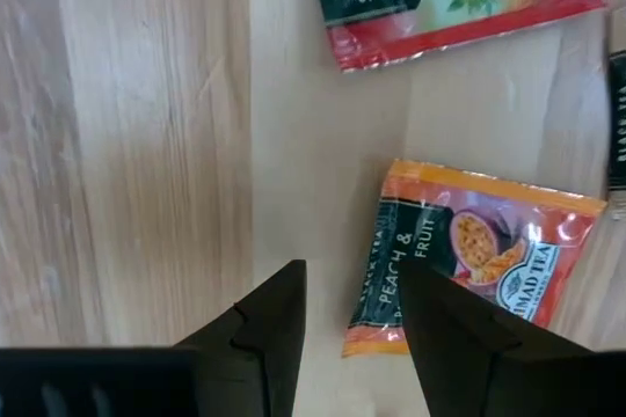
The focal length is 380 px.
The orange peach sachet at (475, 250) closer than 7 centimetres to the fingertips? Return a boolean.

True

